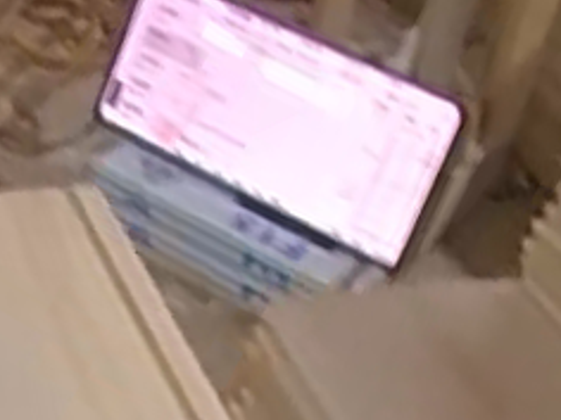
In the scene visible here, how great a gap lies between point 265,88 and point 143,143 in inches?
2.63

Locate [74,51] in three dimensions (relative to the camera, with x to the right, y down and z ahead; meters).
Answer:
(-0.114, -0.088, 0.791)

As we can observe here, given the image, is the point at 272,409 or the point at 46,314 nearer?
the point at 46,314

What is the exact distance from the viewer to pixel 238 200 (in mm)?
631

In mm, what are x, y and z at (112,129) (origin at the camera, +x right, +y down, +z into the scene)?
(-78, -38, 665)

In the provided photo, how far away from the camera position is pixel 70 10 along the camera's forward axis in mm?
810

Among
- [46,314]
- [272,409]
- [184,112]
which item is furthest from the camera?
[184,112]

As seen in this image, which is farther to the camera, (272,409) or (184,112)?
(184,112)

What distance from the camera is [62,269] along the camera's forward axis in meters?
0.397

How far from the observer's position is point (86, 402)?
1.165 ft

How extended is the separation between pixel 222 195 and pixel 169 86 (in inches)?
2.22

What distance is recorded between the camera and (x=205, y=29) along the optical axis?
0.633 metres

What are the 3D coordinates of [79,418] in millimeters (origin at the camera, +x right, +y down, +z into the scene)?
(-50, 52, 348)

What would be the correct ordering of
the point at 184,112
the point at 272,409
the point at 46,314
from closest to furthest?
1. the point at 46,314
2. the point at 272,409
3. the point at 184,112

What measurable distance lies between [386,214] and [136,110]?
13.1cm

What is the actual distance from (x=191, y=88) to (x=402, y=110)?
99mm

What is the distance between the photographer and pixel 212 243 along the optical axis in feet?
2.027

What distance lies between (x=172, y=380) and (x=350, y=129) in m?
0.267

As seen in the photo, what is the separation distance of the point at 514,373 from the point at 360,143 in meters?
0.185

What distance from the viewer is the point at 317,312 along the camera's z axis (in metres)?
0.504

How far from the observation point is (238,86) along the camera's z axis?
0.631m

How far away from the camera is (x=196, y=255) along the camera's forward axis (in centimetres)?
62.0
